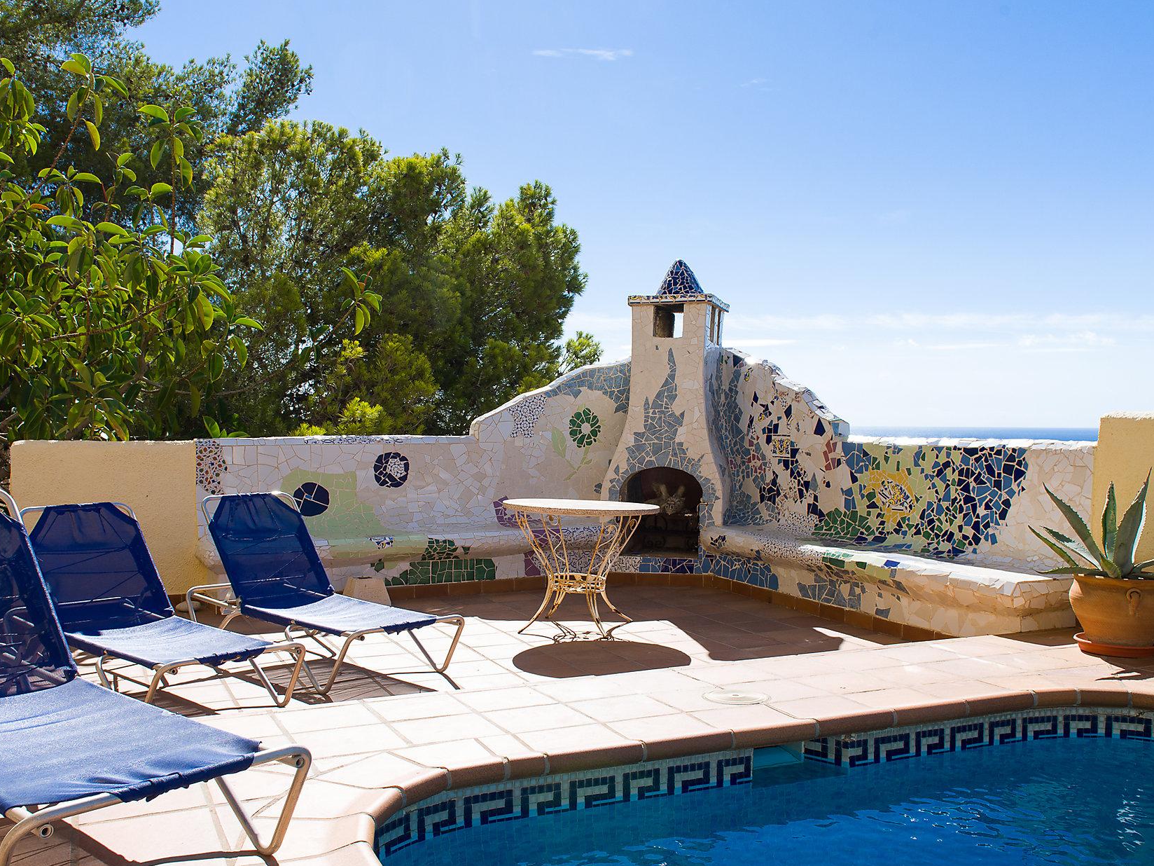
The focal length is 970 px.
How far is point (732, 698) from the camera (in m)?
4.672
